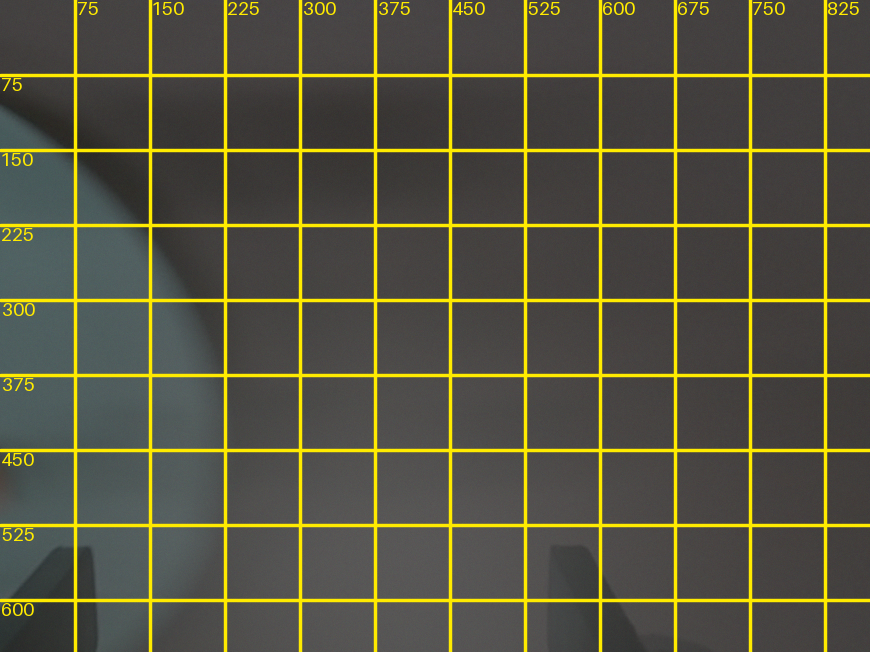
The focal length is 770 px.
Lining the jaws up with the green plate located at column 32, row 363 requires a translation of eight centimetres to the left and three centimetres up.
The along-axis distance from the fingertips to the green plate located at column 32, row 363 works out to four centimetres.
